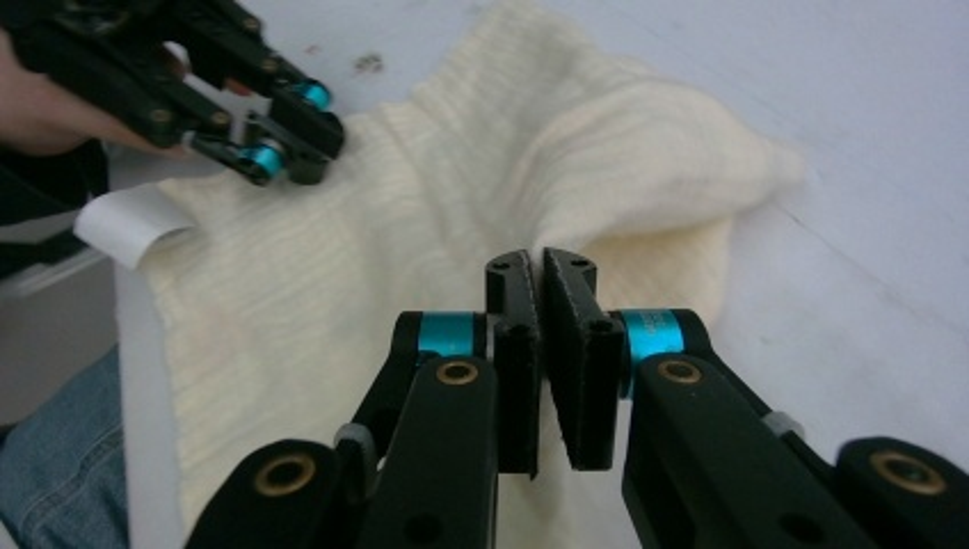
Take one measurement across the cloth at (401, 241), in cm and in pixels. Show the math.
Real span: about 24.5 cm
Edge pixels: (167, 336), (727, 111)
Apparent span = sqrt((727 - 167)^2 + (336 - 111)^2) = 604 px
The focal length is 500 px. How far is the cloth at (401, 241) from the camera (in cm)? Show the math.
Distance from the camera = focal length * real span / apparent span = 500 * 24.5 / 604 = 20.3 cm
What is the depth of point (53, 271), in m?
1.216
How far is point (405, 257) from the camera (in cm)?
20.5
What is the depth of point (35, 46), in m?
0.189
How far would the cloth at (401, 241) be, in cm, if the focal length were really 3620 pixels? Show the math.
Distance from the camera = focal length * real span / apparent span = 3620 * 24.5 / 604 = 146.8 cm
